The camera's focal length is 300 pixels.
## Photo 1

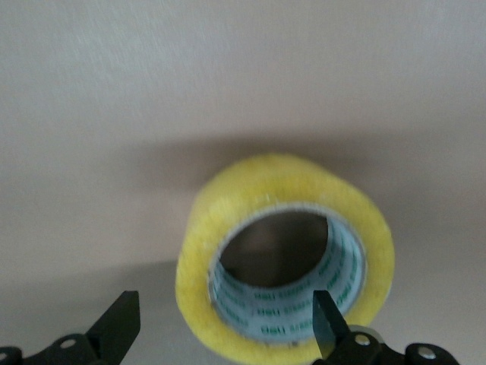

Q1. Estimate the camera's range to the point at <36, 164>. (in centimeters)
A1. 15 cm

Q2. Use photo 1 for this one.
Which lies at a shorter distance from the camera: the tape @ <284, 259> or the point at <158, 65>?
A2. The point at <158, 65>

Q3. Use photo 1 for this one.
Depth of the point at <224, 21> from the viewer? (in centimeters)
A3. 14 cm

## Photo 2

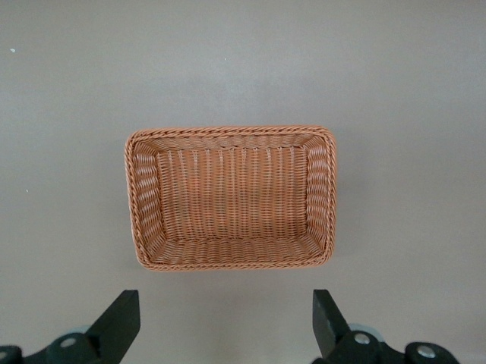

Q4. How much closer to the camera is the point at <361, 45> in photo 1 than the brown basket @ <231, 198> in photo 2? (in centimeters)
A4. 39 cm

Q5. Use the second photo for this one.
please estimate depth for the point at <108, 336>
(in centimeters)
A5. 12 cm

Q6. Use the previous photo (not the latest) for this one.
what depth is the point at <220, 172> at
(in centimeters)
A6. 16 cm

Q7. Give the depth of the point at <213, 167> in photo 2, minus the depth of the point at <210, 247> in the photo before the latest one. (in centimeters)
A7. 40 cm

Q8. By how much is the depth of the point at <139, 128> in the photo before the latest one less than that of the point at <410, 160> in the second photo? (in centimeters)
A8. 39 cm

